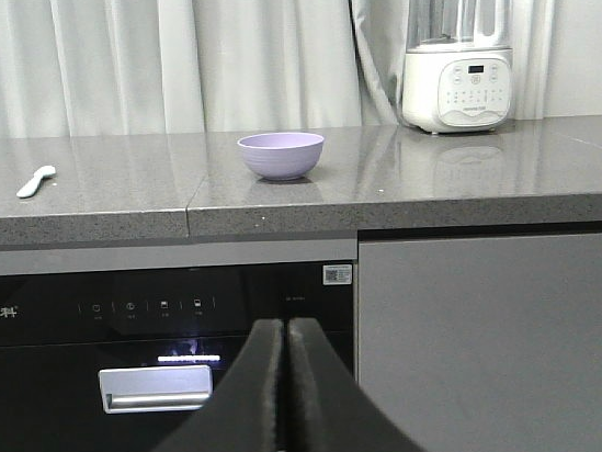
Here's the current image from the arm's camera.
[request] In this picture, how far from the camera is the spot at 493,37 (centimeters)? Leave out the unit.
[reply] 110.8
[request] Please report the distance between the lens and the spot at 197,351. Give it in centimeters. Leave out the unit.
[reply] 80.3
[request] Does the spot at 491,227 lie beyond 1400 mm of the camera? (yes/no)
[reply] no
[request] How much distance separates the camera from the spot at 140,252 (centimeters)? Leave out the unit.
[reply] 74.2
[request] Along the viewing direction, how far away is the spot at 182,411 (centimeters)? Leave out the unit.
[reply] 83.5
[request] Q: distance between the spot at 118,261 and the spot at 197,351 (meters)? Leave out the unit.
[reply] 0.176
